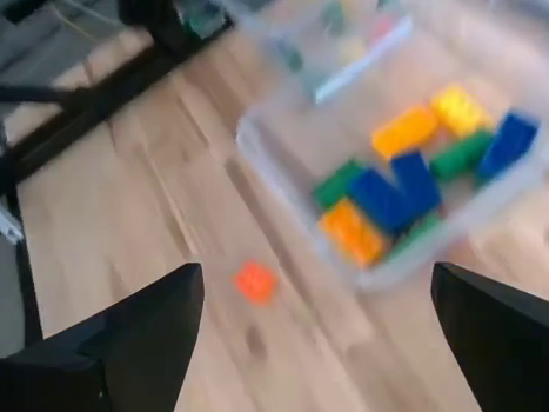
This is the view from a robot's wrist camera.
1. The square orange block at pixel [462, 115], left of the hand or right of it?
Right.
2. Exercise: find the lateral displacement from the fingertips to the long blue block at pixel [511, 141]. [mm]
198 mm right.
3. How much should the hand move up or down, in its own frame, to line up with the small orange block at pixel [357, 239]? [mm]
109 mm down.
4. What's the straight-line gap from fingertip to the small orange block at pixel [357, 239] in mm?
292 mm.
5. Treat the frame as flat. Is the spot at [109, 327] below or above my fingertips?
Below.
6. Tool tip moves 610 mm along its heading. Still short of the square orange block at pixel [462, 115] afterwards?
No.
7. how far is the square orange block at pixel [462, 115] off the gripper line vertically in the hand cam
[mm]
10 mm up.
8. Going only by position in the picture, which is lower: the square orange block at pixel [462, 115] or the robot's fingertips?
The robot's fingertips.
